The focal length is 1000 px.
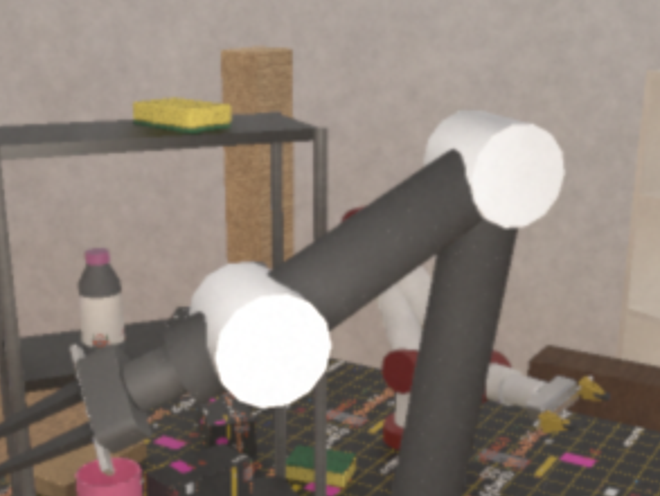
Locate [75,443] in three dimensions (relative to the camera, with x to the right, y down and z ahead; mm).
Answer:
(-218, 167, 853)

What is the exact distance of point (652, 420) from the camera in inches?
83.73

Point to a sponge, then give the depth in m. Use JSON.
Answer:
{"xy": [181, 113], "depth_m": 1.195}

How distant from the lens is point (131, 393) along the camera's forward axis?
2.775 ft

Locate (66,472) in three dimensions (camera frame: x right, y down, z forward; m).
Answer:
(-0.397, 0.337, 1.495)

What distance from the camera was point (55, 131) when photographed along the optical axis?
119.9 centimetres

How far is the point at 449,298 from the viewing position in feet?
3.210

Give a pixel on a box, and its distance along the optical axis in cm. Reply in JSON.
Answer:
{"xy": [199, 490], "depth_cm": 134.4}

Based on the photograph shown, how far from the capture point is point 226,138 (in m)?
1.198

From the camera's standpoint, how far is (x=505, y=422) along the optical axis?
1741 mm

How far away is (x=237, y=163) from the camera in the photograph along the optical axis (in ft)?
8.646

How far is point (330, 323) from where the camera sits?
2.838ft
